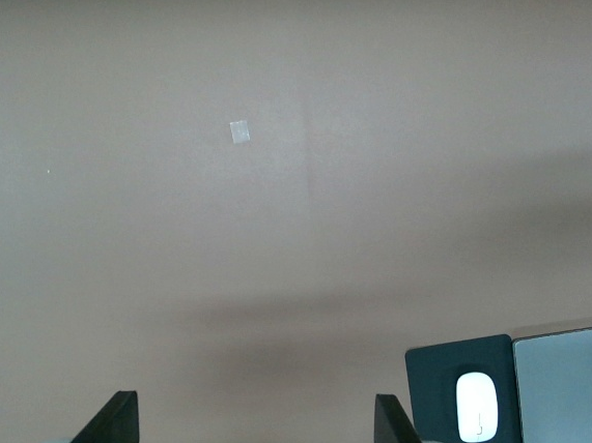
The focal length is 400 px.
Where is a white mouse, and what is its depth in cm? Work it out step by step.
Location: (477, 391)
Edges: (458, 408), (497, 405)
Apparent size = sqrt((497 - 458)^2 + (408 - 405)^2) = 39 px
Physical size ≈ 5.9 cm
Distance = focal length * physical size / apparent size = 400 * 5.9 / 39 = 60.5 cm
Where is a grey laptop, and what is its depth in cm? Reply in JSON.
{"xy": [564, 367], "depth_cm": 60.2}
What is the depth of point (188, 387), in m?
0.62
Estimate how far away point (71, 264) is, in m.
0.60
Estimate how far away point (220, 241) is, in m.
0.59
